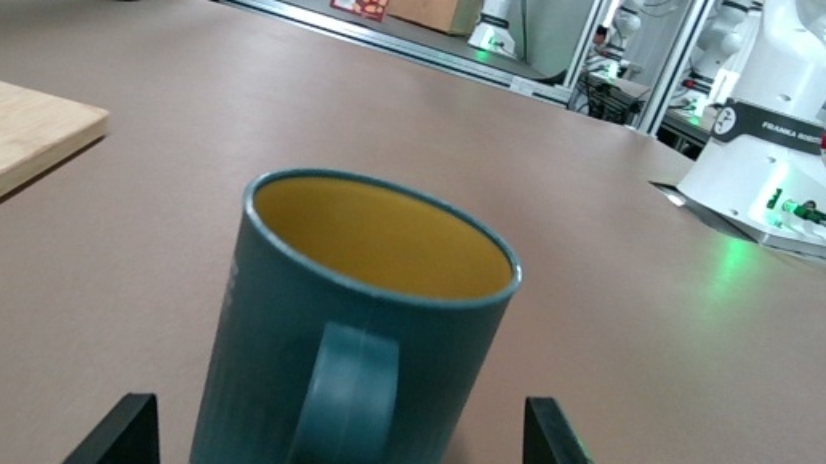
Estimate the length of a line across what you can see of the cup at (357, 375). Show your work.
Real size ~ 6.9 cm
Edges: (213, 346), (465, 398)
Apparent size = sqrt((465 - 213)**2 + (398 - 346)**2) = 257 px
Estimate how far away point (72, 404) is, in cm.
20.3
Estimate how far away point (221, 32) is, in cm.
102.7
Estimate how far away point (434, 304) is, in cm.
14.2
